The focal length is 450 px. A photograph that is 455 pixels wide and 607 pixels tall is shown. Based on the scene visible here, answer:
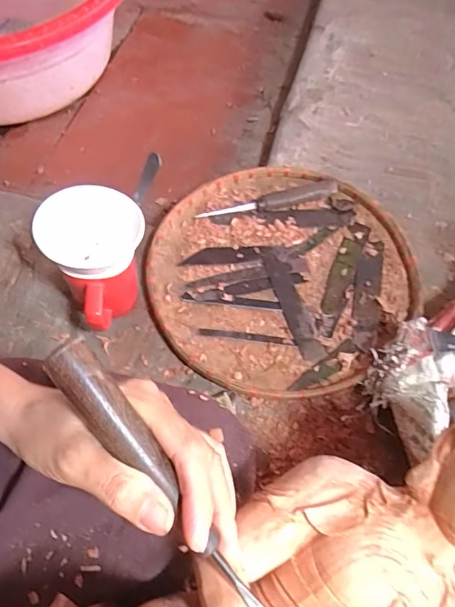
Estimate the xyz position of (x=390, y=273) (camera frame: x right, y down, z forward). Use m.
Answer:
(0.181, -0.030, 0.545)

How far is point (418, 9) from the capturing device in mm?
866

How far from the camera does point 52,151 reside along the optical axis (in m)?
0.70

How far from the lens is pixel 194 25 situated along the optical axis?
933 mm

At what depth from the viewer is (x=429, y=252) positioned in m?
0.58

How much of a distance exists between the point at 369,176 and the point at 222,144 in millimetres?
220

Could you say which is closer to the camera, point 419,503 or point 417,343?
point 419,503

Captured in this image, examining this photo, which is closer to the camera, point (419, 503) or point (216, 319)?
point (419, 503)

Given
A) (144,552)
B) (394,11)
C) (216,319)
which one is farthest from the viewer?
(394,11)

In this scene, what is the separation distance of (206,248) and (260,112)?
333mm

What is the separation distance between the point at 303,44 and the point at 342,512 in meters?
0.86

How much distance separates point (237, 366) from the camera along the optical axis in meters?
0.47

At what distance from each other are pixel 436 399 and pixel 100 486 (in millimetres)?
303

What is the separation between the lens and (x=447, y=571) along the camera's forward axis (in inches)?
9.78

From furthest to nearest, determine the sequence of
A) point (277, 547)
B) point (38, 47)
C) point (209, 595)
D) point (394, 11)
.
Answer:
point (394, 11) > point (38, 47) > point (277, 547) > point (209, 595)

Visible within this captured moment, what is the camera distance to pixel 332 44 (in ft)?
2.61

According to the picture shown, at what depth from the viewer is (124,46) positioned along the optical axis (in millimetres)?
886

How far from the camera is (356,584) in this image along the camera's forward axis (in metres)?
0.22

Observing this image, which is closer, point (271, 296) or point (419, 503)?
point (419, 503)

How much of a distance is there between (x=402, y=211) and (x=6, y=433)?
0.53 meters

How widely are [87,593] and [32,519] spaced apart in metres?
0.05

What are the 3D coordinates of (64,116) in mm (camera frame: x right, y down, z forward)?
(-277, -305, 753)

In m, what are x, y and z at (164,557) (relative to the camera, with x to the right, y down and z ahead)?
(-0.039, 0.155, 0.258)
